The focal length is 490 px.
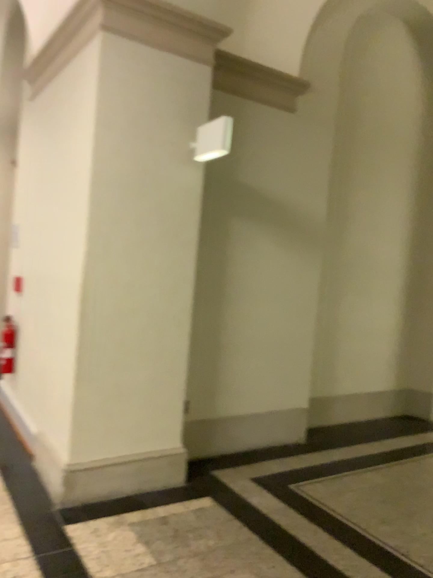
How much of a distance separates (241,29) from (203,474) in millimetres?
3267

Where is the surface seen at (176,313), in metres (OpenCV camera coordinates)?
(-0.28, 0.18, 3.23)

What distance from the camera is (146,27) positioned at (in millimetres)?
2932

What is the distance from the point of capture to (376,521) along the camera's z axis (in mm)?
2979

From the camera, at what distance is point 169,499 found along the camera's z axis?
3039 millimetres

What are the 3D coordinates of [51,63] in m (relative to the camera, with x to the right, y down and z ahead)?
(-1.32, -1.79, 3.88)

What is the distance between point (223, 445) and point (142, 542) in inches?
55.9

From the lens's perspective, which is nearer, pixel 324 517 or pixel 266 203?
pixel 324 517

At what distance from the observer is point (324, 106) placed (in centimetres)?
425

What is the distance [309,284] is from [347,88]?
212 centimetres

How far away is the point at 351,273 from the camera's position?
16.3 feet

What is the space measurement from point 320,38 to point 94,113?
2.33m

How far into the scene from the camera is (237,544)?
262cm

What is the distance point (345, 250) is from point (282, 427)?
1.85 meters

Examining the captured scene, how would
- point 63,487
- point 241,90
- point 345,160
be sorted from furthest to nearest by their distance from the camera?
point 345,160
point 241,90
point 63,487

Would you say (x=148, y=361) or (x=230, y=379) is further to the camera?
(x=230, y=379)

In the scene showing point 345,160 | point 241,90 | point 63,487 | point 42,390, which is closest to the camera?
point 63,487

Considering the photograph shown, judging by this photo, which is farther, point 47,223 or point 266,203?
point 266,203

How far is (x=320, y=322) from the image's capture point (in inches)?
187

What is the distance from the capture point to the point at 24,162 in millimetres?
4312

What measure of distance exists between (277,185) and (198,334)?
4.54 ft

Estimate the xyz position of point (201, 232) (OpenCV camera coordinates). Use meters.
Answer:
(-0.13, -0.41, 3.64)

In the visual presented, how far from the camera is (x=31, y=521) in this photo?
2662 mm
